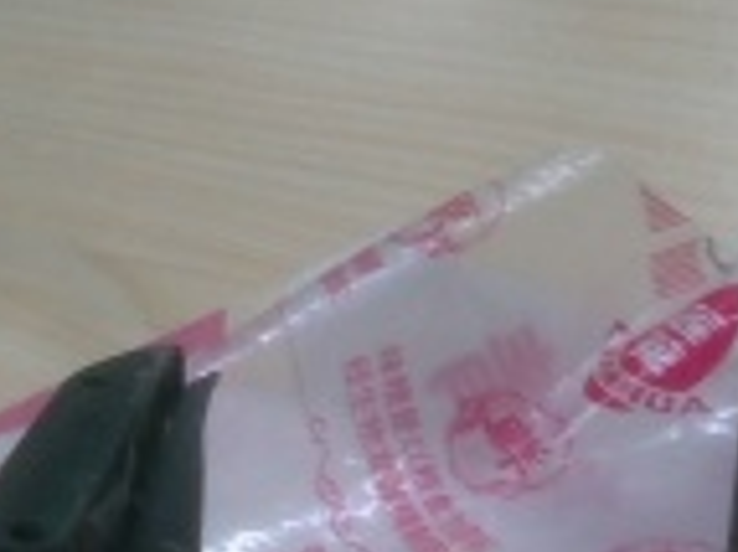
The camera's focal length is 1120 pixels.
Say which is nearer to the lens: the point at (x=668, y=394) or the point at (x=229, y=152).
The point at (x=668, y=394).
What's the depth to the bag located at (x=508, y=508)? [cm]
16.3 centimetres.
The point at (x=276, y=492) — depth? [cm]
16.5 centimetres.
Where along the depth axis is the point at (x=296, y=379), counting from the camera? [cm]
16.8 centimetres.
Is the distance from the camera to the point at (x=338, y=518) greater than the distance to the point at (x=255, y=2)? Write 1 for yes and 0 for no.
0
